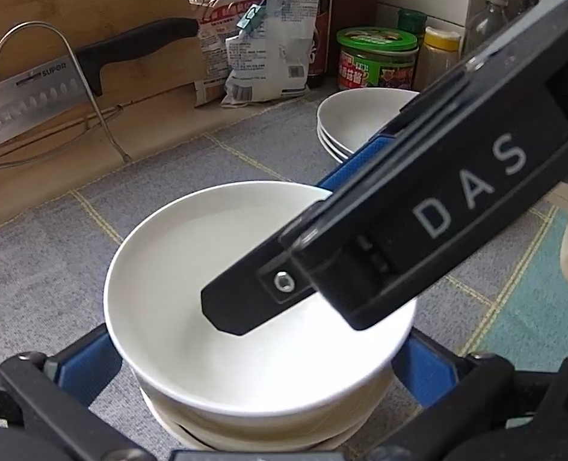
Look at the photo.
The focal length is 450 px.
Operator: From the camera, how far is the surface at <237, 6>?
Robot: 491 millimeters
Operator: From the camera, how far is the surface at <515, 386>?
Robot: 88 millimeters
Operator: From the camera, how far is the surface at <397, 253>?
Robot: 72 millimeters
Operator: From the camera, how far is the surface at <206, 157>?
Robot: 412 millimeters
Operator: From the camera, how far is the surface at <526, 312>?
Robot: 280 millimeters
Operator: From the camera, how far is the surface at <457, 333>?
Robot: 266 millimeters
